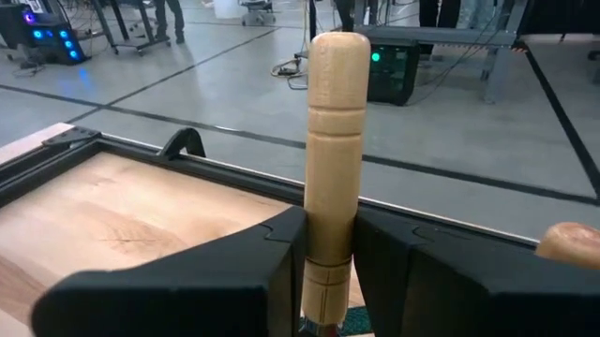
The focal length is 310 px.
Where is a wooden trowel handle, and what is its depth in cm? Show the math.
Position in the image: (330, 140)
Opposite edges: (305, 183), (359, 185)
Apparent span = sqrt((359 - 305)^2 + (185 - 183)^2) = 54 px
Real span ≈ 1.6 cm
Distance from the camera = focal length * real span / apparent span = 310 * 1.6 / 54 = 9.2 cm
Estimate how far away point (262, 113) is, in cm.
255.4
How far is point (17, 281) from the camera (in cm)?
29.9
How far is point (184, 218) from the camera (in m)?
0.361
